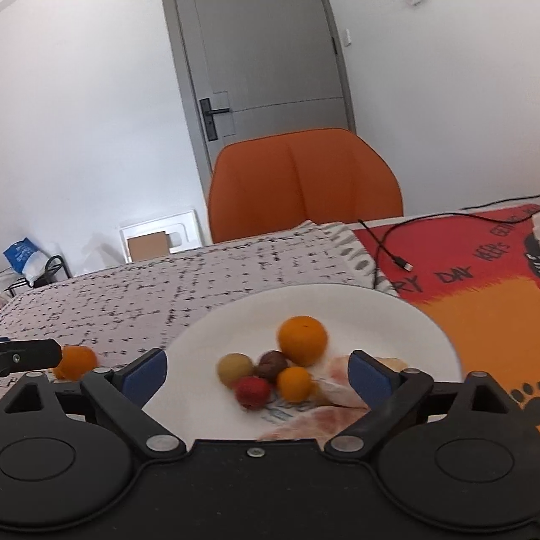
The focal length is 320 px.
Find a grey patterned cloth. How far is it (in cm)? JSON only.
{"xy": [121, 312], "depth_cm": 37.1}
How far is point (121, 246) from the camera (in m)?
1.759
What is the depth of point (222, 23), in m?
1.239
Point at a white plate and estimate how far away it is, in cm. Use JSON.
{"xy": [367, 319], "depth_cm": 23.5}
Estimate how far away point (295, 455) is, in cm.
5.4
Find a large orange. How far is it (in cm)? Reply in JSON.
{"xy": [301, 337], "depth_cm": 22.0}
